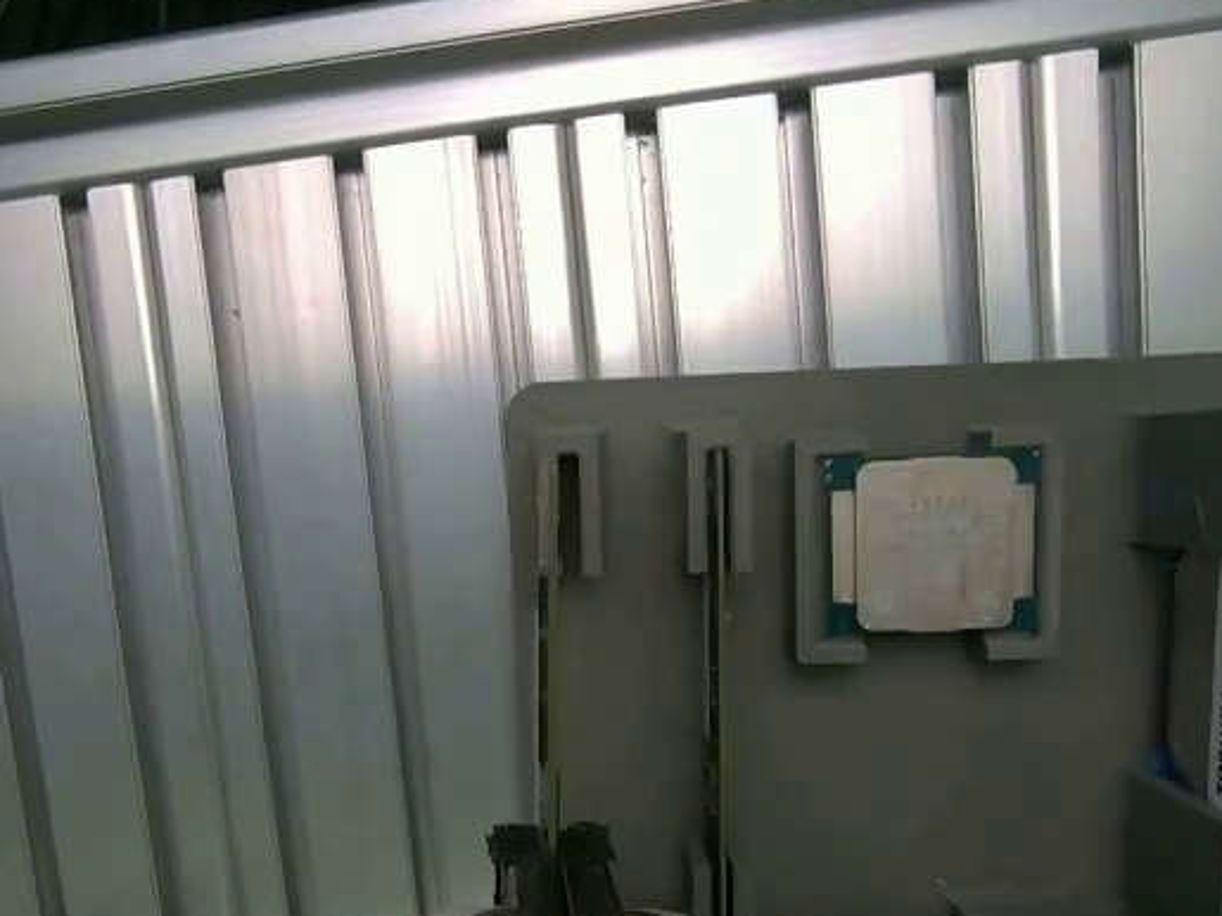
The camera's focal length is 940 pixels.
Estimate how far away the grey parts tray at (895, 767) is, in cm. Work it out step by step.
Physical span: about 16.6 cm
Edge pixels: (522, 680), (1162, 654)
Span in the image = sqrt((1162 - 522)^2 + (680 - 654)^2) = 641 px
Depth = focal length * physical span / span in the image = 940 * 16.6 / 641 = 24.3 cm
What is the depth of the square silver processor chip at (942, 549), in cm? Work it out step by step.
Physical span: about 4.2 cm
Edge pixels: (942, 459), (942, 630)
Span in the image = 630 - 459 = 171 px
Depth = focal length * physical span / span in the image = 940 * 4.2 / 171 = 23.1 cm
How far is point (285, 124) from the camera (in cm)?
25.6
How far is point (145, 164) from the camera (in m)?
0.260
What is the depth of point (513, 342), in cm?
25.6
